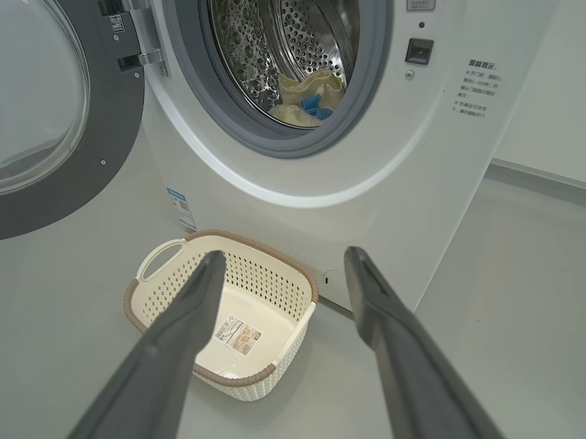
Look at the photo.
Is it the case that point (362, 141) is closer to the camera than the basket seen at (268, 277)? yes
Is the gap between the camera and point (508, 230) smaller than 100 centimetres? yes
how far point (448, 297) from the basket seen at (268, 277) A string stretched from point (448, 297) to the basket seen at (268, 277) would measure 38 centimetres.
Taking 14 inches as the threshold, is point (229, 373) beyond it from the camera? yes
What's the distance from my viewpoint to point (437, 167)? The range from the camera to point (437, 167) is 32 centimetres.
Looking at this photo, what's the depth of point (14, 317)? In this image, the depth of point (14, 317) is roughly 61 centimetres.
